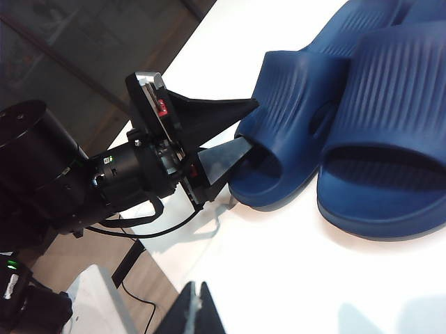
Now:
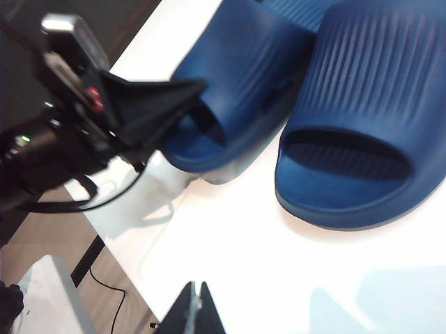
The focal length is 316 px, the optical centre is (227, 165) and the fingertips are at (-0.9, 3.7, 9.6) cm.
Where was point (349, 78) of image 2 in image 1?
[386, 98]
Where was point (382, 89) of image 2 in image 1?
[419, 106]
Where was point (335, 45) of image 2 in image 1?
[370, 70]
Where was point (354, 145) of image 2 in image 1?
[395, 159]
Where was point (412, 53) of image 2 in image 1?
out of view
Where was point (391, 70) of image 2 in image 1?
[427, 89]
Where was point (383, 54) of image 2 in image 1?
[418, 75]
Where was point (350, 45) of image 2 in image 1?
[386, 69]
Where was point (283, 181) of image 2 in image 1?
[326, 195]
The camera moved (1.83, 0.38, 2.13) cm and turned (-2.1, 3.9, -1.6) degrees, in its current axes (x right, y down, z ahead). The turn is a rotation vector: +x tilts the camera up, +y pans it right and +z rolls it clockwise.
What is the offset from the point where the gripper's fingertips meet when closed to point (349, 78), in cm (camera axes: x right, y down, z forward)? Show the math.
In image 1: (386, 98)
Lens distortion: small
Without the rotation = (386, 98) rotated by (2.1, -3.9, 1.6) degrees = (363, 92)
Parallax in x = 363 − 349 = 14 px
Pixels from centre = 363 − 227 = 136 px
Depth = (focal length × move right − pixels from centre × move ahead) ÷ parallax = (316 × 1.83 − 136 × 2.13) ÷ 14 = (578.28 − 289.68) ÷ 14 = 288.6 ÷ 14 = 20.6 cm
Right of the camera = (x − centre x) × depth ÷ focal length = (349 − 227) × 20.6 ÷ 316 = 8.0 cm
Down from the camera = (y − centre y) × depth ÷ focal length = (78 − 165) × 20.6 ÷ 316 = -5.7 cm
Offset = (right, down, depth) − fingertips = (8.0, -5.7, 20.6) − (-0.9, 3.7, 9.6) = (8.9, -9.4, 11.0) cm
Between the fingers? no
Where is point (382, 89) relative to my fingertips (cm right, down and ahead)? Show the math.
In image 1: (419, 106)
Lens distortion: small
Without the rotation = (419, 106) rotated by (2.1, -3.9, 1.6) degrees = (394, 101)
Parallax in x = 394 − 382 = 12 px
Pixels from centre = 394 − 227 = 167 px
Depth = (focal length × move right − pixels from centre × move ahead) ÷ parallax = (316 × 1.83 − 167 × 2.13) ÷ 12 = (578.28 − 355.71) ÷ 12 = 222.57 ÷ 12 = 18.5 cm
Right of the camera = (x − centre x) × depth ÷ focal length = (382 − 227) × 18.5 ÷ 316 = 9.1 cm
Down from the camera = (y − centre y) × depth ÷ focal length = (89 − 165) × 18.5 ÷ 316 = -4.4 cm
Offset = (right, down, depth) − fingertips = (9.1, -4.4, 18.5) − (-0.9, 3.7, 9.6) = (10.0, -8.1, 8.9) cm
Between the fingers? no
